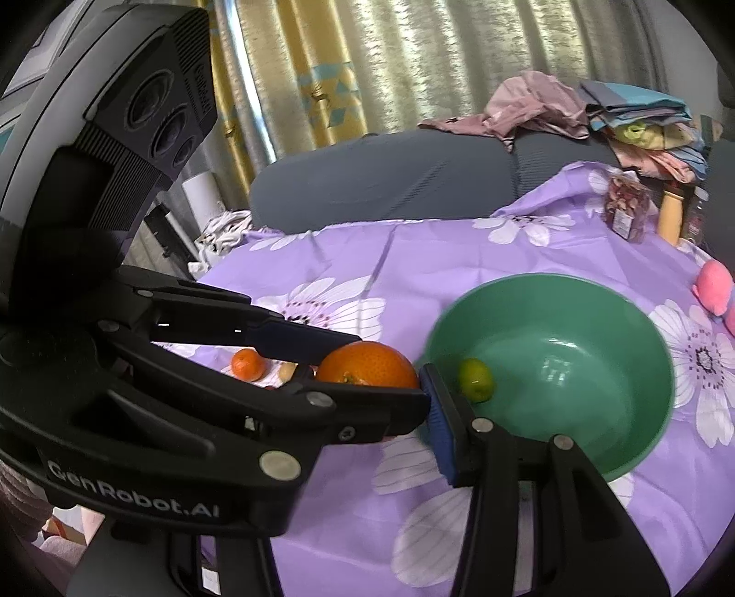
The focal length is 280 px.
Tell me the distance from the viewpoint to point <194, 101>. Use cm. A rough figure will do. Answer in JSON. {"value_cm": 7}
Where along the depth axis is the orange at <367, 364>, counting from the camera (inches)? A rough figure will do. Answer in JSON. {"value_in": 4}
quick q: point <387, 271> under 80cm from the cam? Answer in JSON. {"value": true}
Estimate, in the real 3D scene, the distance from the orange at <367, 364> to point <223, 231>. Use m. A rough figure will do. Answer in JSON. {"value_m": 0.88}
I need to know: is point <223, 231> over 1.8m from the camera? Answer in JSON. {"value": false}
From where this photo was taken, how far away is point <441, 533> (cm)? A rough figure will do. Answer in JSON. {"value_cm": 13}
